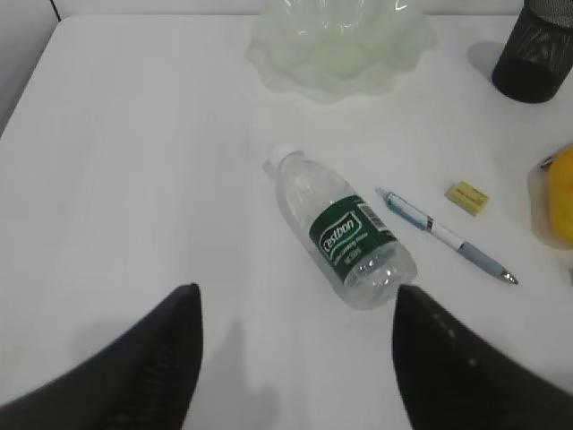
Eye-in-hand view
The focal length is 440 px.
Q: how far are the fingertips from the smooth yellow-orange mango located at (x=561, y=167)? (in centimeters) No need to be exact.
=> 41
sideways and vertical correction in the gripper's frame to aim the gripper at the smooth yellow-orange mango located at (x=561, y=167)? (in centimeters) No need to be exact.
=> right: 26, then down: 5
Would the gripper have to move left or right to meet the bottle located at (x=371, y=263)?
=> right
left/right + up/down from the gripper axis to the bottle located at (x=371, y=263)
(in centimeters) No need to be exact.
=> right: 6, then down: 10
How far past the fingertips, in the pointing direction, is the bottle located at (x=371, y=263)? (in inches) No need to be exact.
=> 8
